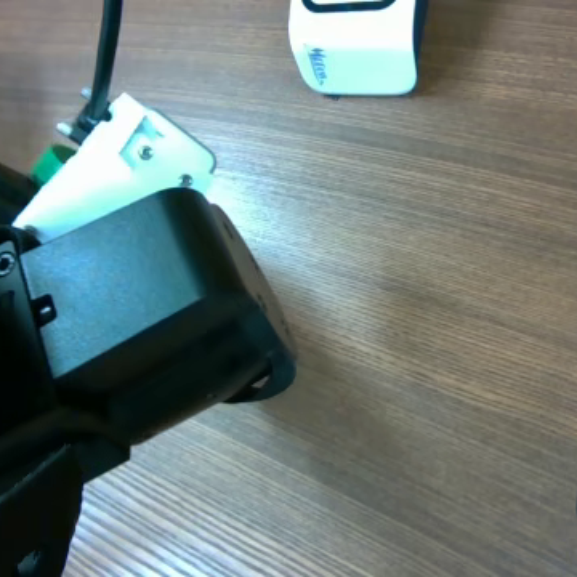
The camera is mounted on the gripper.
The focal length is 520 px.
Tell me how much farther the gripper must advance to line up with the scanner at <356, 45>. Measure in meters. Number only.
0.319
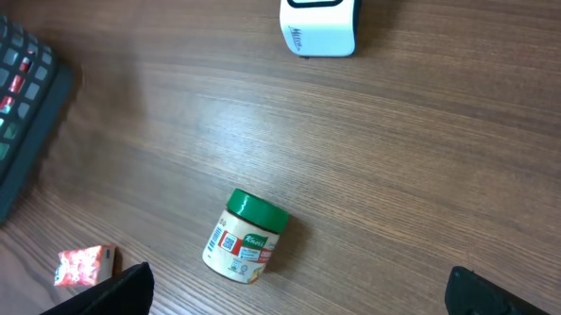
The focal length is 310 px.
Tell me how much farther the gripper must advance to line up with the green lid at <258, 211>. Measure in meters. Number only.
0.183
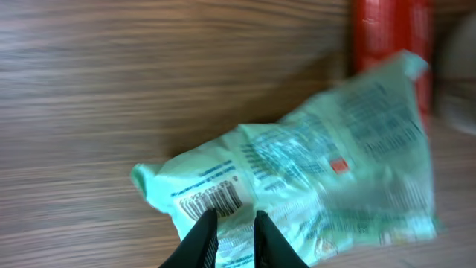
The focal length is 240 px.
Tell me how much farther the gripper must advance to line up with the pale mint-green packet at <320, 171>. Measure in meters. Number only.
0.019
